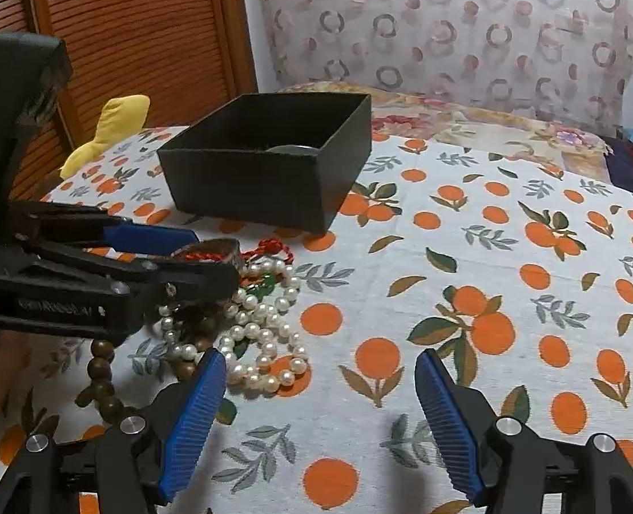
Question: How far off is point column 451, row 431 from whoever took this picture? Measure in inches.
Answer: 3.0 inches.

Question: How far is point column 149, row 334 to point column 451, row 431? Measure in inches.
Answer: 6.4 inches.

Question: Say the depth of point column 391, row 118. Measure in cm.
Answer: 112.6 centimetres.

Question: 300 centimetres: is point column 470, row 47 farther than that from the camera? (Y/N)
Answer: N.

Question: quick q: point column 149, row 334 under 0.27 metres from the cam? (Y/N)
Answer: Y.

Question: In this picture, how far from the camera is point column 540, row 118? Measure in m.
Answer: 1.600 metres.

